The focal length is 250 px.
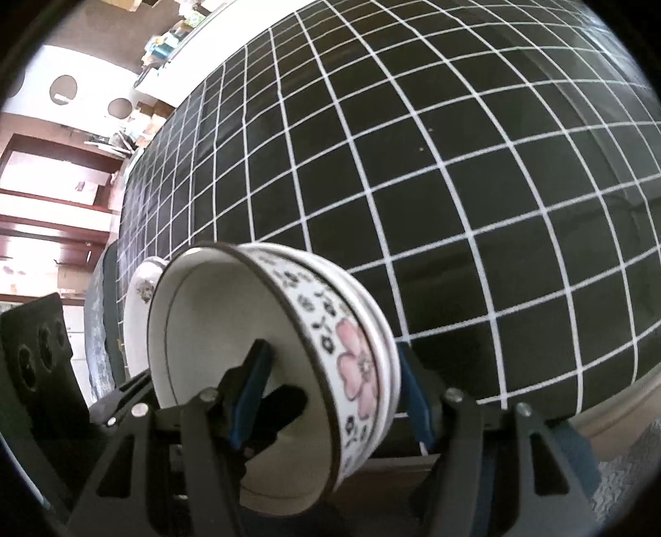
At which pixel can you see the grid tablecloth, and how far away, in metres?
[455,165], 0.144 metres

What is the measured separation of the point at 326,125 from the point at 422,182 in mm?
105

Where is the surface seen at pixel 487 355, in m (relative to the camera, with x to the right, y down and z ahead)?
(0.095, 0.046, 0.128)

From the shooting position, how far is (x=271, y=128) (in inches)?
8.94

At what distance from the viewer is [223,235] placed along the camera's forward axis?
246mm

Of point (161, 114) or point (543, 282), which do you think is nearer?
point (543, 282)

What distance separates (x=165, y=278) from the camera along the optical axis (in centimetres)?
12.4

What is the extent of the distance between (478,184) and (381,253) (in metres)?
0.083

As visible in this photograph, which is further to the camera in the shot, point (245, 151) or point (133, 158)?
point (133, 158)

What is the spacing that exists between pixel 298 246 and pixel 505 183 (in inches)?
6.31

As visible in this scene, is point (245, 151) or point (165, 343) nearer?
point (165, 343)

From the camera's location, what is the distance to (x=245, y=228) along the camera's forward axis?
229 mm

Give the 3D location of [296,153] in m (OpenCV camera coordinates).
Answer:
(-0.033, -0.115, 0.208)

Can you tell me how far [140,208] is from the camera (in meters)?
0.401

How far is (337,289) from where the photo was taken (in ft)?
0.312

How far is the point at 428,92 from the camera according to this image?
0.500 feet

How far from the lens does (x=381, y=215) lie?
168mm

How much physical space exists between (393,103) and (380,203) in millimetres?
93
